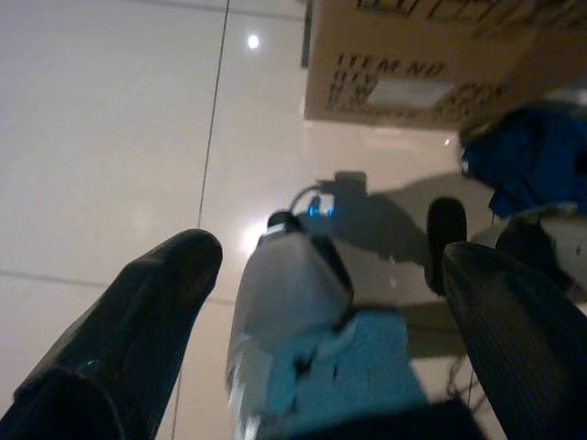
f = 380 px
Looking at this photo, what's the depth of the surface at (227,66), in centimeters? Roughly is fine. 68 cm
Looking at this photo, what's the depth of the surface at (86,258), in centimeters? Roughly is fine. 69 cm
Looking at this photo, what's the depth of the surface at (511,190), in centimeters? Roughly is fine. 64 cm
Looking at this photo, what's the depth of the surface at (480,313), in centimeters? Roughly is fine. 8 cm
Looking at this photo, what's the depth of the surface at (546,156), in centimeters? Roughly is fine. 62 cm
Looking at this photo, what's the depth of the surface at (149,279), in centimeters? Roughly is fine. 7 cm
